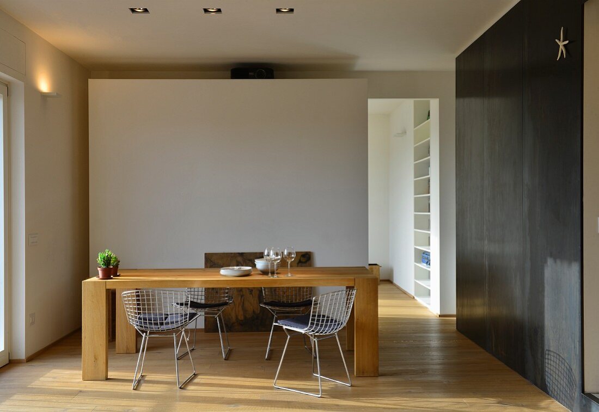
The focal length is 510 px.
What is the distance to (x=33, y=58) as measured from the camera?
15.2ft

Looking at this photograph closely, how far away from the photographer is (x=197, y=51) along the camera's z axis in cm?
531

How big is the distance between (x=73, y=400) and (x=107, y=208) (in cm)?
248

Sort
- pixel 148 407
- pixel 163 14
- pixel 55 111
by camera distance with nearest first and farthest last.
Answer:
pixel 148 407 → pixel 163 14 → pixel 55 111

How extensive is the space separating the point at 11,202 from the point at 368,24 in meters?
3.52

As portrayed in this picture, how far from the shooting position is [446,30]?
4699 millimetres

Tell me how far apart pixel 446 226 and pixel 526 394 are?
278 centimetres

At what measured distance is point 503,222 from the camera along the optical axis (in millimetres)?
4246

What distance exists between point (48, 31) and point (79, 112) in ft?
3.85

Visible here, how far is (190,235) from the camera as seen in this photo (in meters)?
5.57

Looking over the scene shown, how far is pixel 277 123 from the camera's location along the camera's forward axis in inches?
220

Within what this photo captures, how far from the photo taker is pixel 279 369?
3.92 m

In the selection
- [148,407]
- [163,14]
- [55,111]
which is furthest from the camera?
[55,111]

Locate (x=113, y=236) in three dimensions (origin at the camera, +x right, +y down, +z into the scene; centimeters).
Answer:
(-203, 33, 553)

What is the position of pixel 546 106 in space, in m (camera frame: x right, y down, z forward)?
(1.74, -0.70, 3.56)

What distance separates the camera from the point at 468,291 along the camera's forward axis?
505 centimetres

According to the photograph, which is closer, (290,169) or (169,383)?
(169,383)

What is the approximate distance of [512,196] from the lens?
4.08m

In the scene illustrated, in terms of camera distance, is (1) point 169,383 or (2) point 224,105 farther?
(2) point 224,105

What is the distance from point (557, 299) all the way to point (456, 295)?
206 cm

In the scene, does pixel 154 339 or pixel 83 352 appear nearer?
pixel 83 352

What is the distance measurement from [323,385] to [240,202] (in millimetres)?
2433

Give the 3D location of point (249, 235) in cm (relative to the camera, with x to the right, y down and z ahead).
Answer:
(-56, 33, 561)
